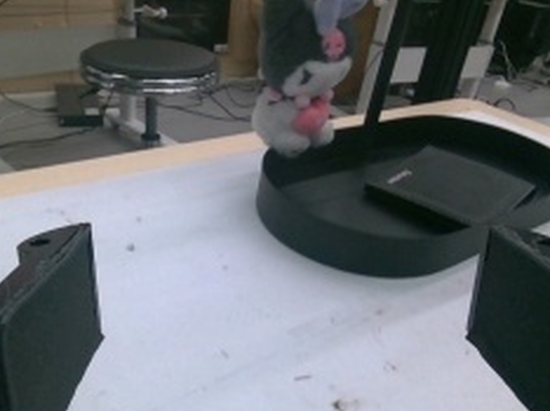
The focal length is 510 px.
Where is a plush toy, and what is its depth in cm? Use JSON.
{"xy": [306, 29], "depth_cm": 32.5}
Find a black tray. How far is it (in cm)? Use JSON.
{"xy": [370, 238], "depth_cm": 29.7}
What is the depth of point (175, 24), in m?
2.602
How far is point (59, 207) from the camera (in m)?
0.342
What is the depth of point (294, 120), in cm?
36.4
